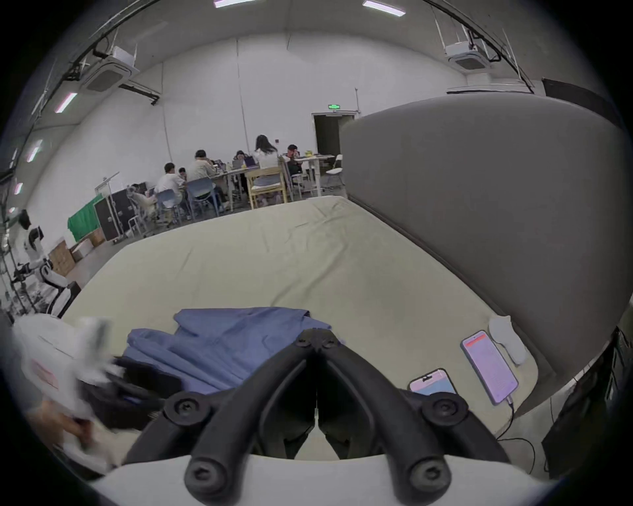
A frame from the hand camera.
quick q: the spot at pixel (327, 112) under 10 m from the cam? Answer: yes
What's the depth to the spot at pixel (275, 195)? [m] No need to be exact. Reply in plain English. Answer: The spot at pixel (275, 195) sits about 3.06 m away.
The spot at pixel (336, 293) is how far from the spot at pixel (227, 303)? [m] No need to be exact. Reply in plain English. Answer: Looks like 0.31 m.
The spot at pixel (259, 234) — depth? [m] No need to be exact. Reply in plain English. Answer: It's 0.87 m away.
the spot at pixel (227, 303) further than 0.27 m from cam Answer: yes
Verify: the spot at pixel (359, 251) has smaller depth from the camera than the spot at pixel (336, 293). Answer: no
